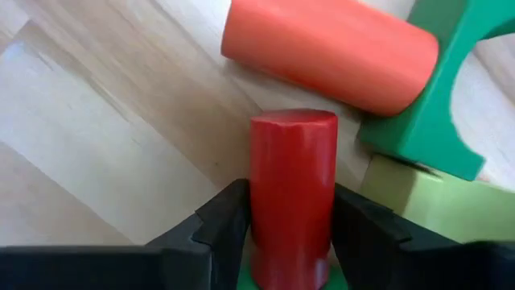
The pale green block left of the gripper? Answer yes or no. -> no
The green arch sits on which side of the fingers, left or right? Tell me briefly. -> Measured against the claw, the green arch lies right.
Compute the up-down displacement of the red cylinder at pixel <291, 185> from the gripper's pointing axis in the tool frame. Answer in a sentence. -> From the hand camera's perspective, the red cylinder at pixel <291, 185> is offset from the gripper centerline by 0.6 in up.
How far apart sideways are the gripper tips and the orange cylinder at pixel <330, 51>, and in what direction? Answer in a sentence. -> To line the gripper up with the orange cylinder at pixel <330, 51>, it needs to move 0.4 in right.
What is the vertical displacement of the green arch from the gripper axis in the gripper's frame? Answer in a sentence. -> In the eye-in-hand camera, the up/down gap between the gripper's aim and the green arch is 1.8 in up.
